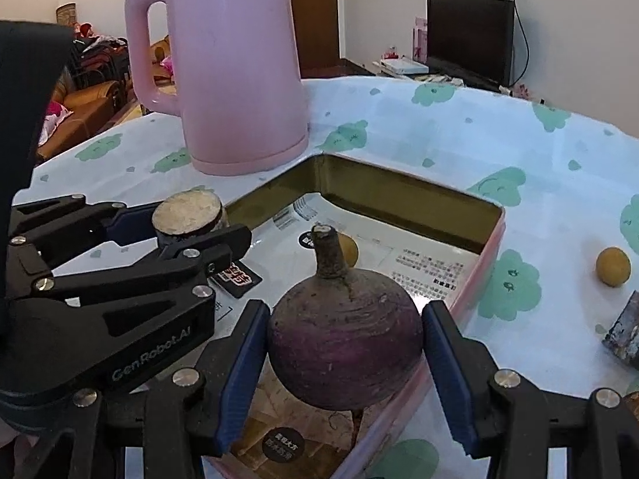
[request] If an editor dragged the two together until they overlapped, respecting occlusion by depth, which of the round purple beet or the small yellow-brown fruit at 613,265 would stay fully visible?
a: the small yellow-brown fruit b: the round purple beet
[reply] b
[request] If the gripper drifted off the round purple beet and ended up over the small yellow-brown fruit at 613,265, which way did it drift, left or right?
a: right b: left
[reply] a
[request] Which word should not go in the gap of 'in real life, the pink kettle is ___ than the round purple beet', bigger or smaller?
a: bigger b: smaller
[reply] b
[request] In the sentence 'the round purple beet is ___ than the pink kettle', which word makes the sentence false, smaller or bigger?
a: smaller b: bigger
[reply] b
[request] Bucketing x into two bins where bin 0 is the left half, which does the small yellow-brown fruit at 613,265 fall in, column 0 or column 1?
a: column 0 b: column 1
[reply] b
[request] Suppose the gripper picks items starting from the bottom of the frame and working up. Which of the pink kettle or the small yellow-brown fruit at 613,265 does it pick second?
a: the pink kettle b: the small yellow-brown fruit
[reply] a
